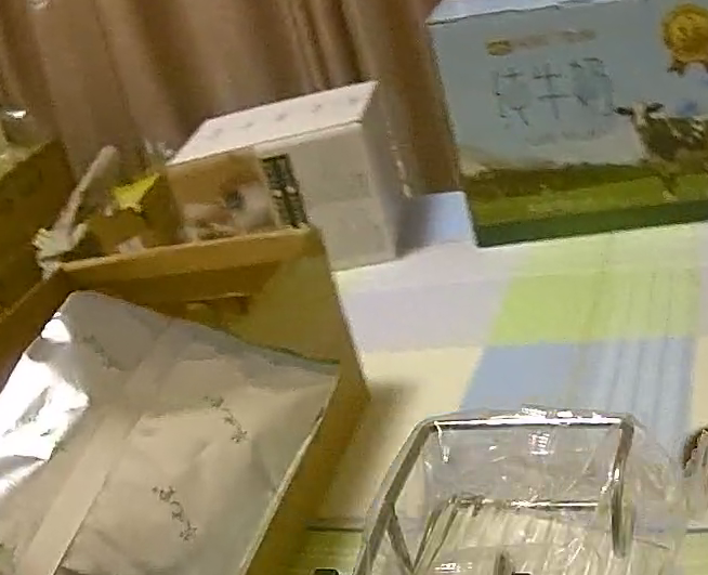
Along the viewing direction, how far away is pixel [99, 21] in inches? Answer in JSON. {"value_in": 69.2}
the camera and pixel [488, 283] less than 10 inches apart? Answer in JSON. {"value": false}
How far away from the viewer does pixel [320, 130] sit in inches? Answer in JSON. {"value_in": 26.7}
